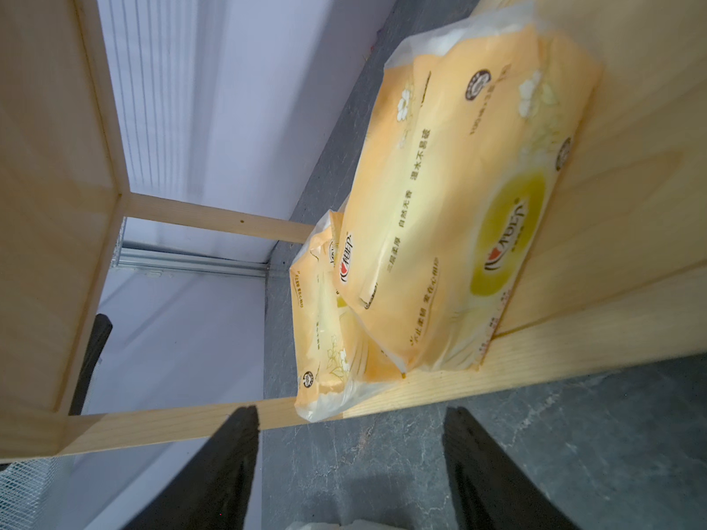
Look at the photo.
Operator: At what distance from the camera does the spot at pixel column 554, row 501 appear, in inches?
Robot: 5.1 inches
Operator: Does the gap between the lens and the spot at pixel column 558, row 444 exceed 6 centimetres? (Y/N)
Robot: Y
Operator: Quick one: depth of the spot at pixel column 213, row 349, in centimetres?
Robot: 64.2 centimetres
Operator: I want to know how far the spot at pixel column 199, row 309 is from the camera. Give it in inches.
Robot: 26.2 inches
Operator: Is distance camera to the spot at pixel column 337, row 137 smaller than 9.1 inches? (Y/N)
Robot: N
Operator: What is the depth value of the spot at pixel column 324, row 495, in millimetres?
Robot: 311 millimetres
